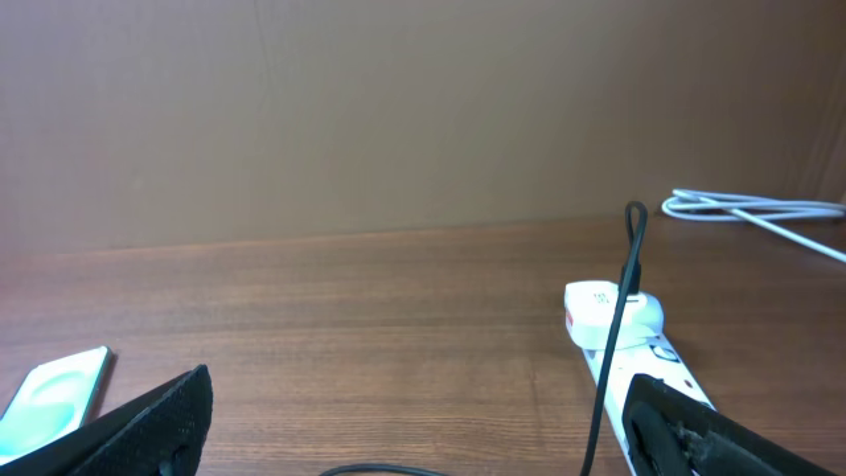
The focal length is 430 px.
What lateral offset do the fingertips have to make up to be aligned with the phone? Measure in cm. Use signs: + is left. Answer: 31.7
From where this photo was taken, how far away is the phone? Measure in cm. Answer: 36.1
